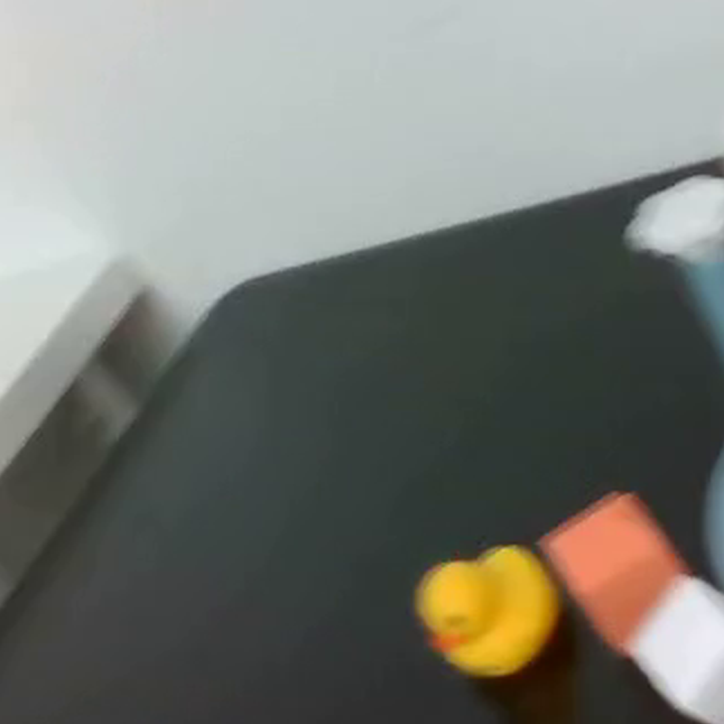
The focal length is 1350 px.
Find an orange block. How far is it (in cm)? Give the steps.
Location: (613, 554)
Endpoints: (582, 513), (649, 609)
Apparent size = √((649 - 582)² + (609 - 513)²) = 117 px
Real size ≈ 3.8 cm
Distance = focal length · real size / apparent size = 1350 · 3.8 / 117 = 43.8 cm
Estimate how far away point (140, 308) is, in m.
1.02
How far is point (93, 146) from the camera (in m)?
0.91
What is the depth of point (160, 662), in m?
0.60
